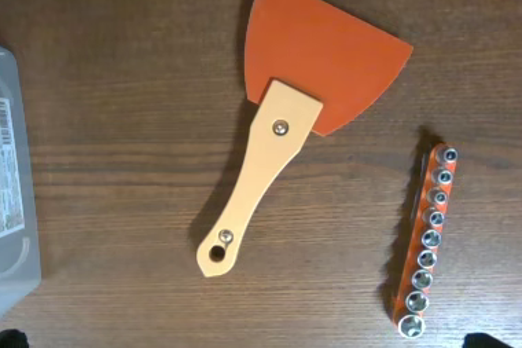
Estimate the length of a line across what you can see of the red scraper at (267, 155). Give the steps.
True span: about 18.2 cm
Edge pixels: (208, 275), (339, 10)
Span in pixels = sqrt((339 - 208)^2 + (275 - 10)^2) = 296 px
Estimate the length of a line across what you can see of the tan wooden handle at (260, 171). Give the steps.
True span: about 12.7 cm
Edge pixels: (211, 275), (298, 91)
Span in pixels = sqrt((298 - 211)^2 + (275 - 91)^2) = 204 px
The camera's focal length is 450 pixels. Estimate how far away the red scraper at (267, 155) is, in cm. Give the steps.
Distance = focal length * true span / span in pixels = 450 * 18.2 / 296 = 27.7 cm
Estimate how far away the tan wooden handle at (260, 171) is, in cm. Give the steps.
Distance = focal length * true span / span in pixels = 450 * 12.7 / 204 = 28.0 cm
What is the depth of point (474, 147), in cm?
28.0
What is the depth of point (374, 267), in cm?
29.3
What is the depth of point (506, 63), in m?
0.273
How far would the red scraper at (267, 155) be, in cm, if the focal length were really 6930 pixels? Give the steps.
Distance = focal length * true span / span in pixels = 6930 * 18.2 / 296 = 426.1 cm
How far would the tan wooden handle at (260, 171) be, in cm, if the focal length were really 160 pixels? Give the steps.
Distance = focal length * true span / span in pixels = 160 * 12.7 / 204 = 10.0 cm
